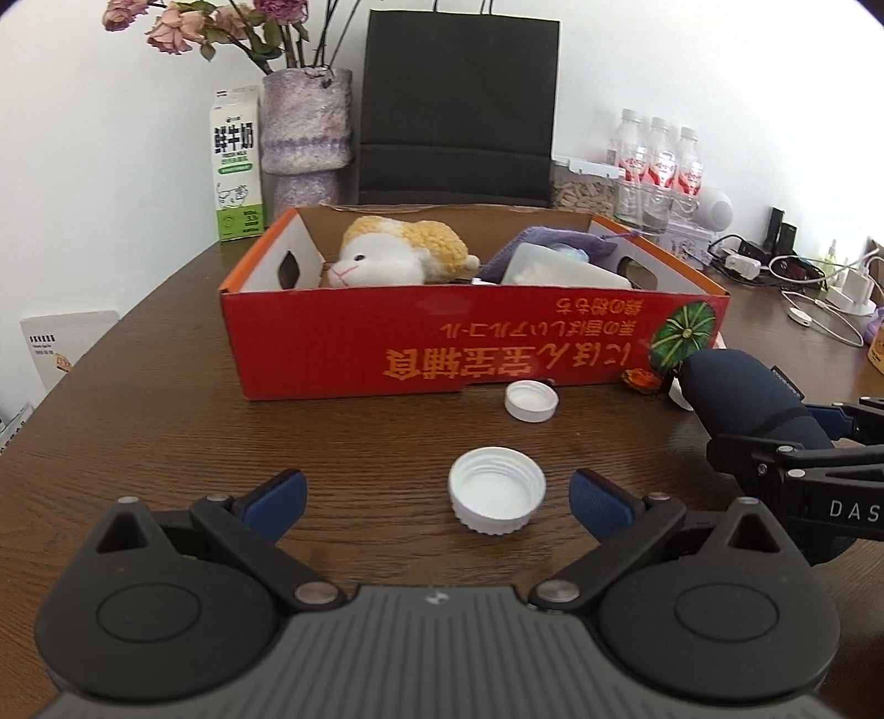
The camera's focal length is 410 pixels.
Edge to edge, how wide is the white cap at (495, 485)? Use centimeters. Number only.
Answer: 4.1
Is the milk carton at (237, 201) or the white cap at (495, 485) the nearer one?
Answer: white cap
